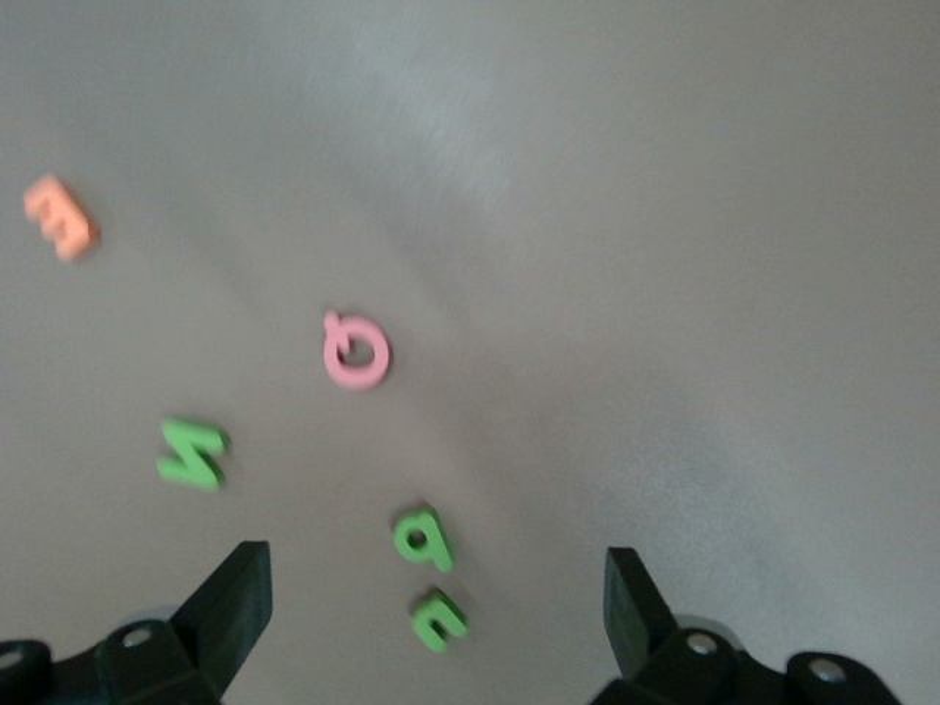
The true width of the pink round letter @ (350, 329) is 0.033 metres.
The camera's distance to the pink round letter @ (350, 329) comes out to 0.278 metres.
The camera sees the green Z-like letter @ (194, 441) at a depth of 0.291 metres.
